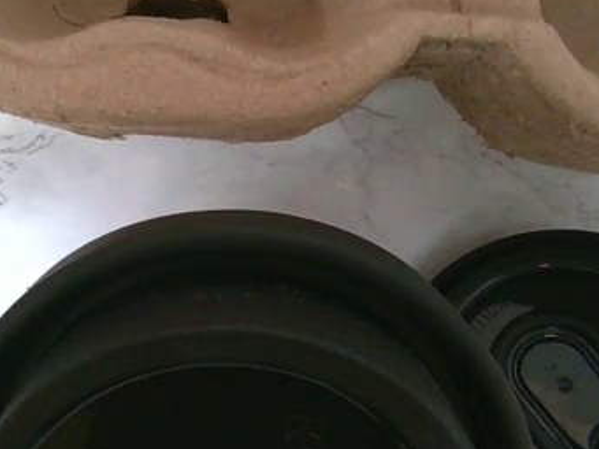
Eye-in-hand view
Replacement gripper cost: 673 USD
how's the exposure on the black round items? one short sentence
They're quite dark, so much of their surface detail is lost.

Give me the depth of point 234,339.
7.9 centimetres or so.

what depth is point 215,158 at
20.4 centimetres.

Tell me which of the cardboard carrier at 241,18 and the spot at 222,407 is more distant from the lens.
That would be the cardboard carrier.

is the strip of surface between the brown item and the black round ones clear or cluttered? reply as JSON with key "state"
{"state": "clear"}

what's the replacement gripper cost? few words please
673 USD

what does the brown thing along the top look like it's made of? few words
molded cardboard pulp

